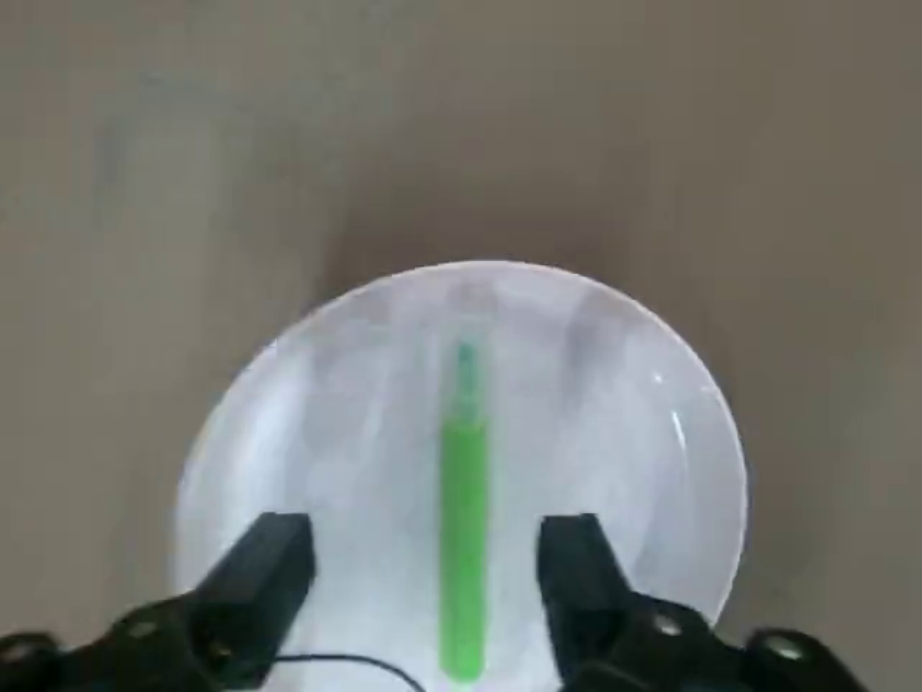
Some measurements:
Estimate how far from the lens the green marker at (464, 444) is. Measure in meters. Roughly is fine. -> approx. 0.18 m
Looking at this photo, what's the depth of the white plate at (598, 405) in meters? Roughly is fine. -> approx. 0.18 m
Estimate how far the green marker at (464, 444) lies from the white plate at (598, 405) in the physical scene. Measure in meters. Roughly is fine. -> approx. 0.05 m
